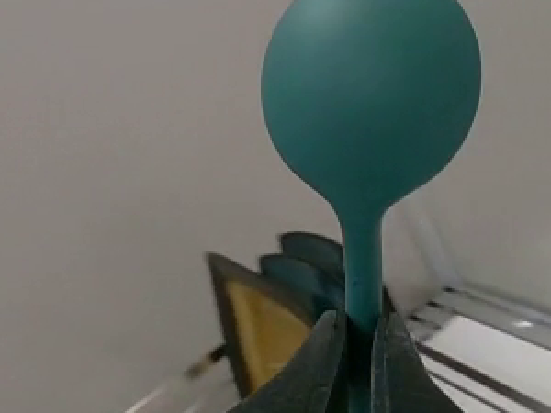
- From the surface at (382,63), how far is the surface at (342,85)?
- About 8 millimeters apart.
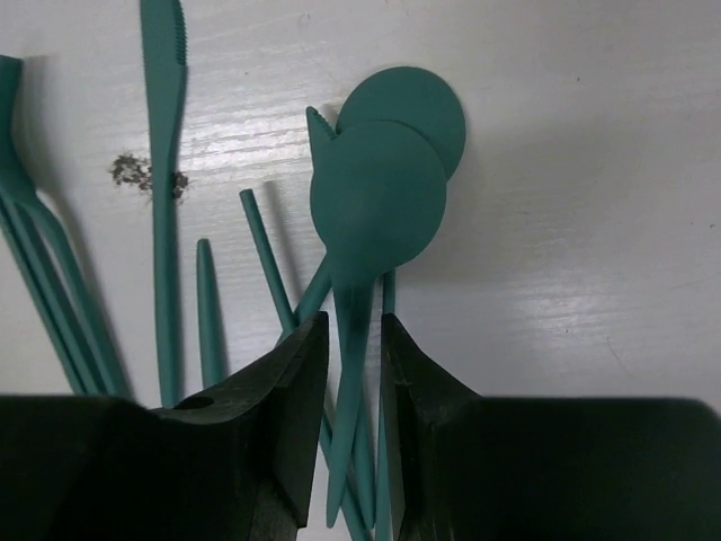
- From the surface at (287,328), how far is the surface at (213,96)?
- About 87 millimeters apart.
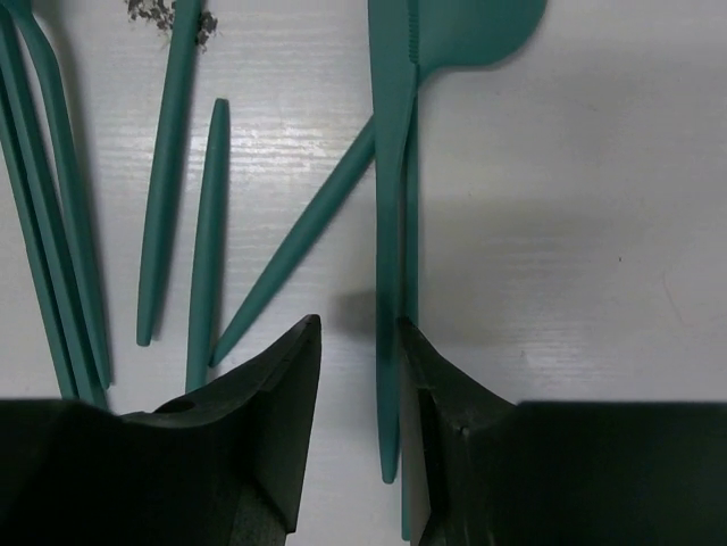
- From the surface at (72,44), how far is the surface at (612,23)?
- About 170 millimeters apart.
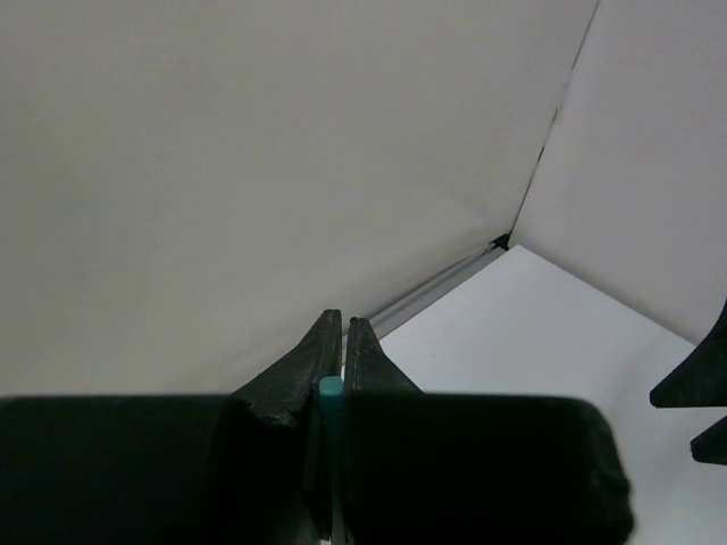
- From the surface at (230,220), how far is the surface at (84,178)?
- About 133 millimeters apart.
